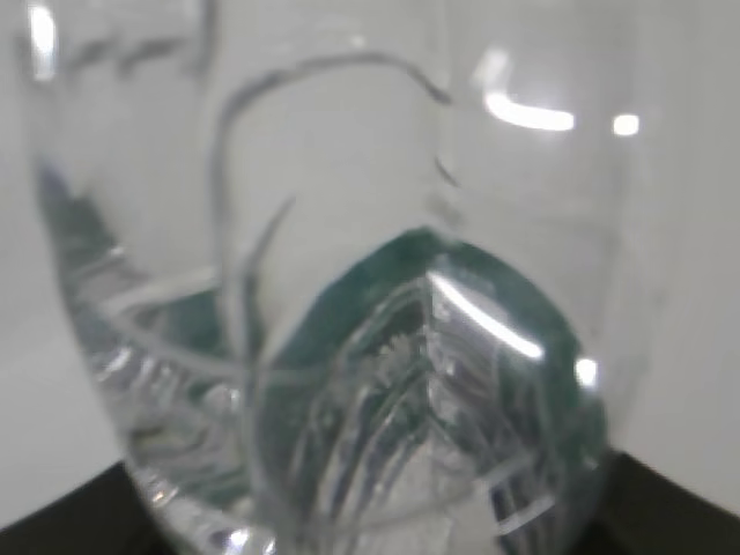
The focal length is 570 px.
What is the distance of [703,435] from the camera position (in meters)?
0.267

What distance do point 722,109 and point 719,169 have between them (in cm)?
3.5

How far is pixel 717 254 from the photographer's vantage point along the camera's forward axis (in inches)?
11.40

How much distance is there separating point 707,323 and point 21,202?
0.325m

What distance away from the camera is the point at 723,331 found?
11.01 inches

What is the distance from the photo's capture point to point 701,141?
0.308 meters

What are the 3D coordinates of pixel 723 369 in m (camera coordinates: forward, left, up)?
(0.275, -0.169, -0.054)

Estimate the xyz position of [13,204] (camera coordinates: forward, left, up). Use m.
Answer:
(0.246, 0.154, 0.023)

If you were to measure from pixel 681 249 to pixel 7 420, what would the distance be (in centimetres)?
33.2

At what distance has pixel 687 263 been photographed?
0.962 ft

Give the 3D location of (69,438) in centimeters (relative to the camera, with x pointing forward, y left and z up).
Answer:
(28.7, 15.2, -9.1)

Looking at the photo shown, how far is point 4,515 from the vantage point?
253 mm

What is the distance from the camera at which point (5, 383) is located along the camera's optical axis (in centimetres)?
24.9

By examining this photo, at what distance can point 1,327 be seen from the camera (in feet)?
0.805

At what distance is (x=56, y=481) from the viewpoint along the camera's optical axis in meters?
0.280
